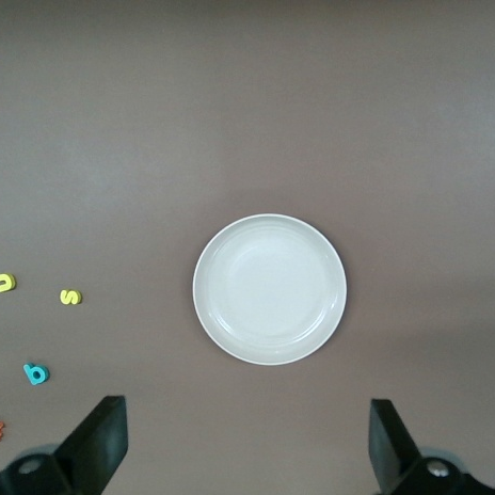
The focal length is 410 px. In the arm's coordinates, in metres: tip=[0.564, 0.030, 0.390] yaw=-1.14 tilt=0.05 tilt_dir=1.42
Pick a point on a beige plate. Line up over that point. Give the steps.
Beige plate: pixel (270, 289)
Going straight down, the gripper lands at: (280, 276)
Error right in the image ≈ -0.013 m
Error up in the image ≈ -0.017 m
Image right, in the arm's axes = (cos(yaw), sin(yaw)) = (cos(-1.14), sin(-1.14)) = (0.418, -0.909)
Image up, in the arm's axes = (-sin(yaw), cos(yaw)) = (0.909, 0.418)
Move = error right * image right + error up * image up = -0.013 * (0.418, -0.909) + (-0.017) * (0.909, 0.418) = (-0.021, 0.005) m
Goal = tip + move = (0.564, 0.030) + (-0.021, 0.005) = (0.543, 0.035) m
Distance to move = sqrt((-0.021)^2 + 0.005^2) = 0.022 m
Lined up already (within 0.02 m)? 0.022 >= 0.02, so no
